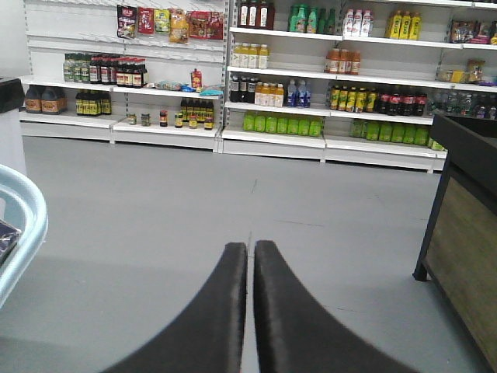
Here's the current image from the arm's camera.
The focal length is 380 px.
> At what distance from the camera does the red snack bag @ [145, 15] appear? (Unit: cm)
330.6 cm
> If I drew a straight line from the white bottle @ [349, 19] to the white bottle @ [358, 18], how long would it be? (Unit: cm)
7.1 cm
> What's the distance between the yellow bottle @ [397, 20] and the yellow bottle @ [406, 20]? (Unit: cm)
7.0 cm
